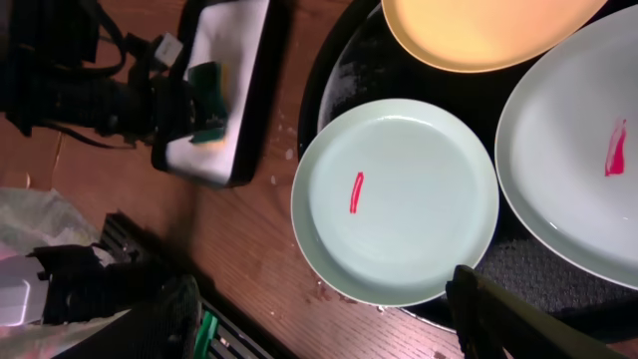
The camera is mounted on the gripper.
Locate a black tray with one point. (344, 60)
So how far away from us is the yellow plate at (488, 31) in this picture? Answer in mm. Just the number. 270
